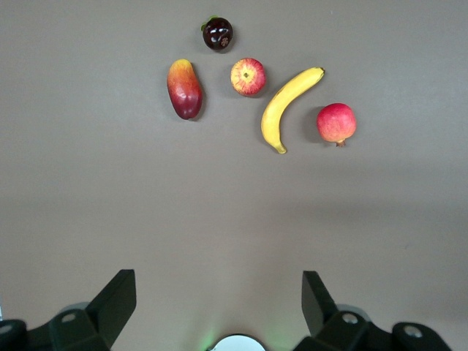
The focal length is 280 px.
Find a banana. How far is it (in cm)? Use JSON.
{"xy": [309, 77], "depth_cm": 56.8}
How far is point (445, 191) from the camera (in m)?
0.625
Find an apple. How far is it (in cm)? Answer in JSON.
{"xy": [247, 72], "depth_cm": 55.0}
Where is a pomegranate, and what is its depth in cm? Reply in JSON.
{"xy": [335, 118], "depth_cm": 54.6}
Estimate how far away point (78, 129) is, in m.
0.661
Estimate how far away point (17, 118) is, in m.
0.666
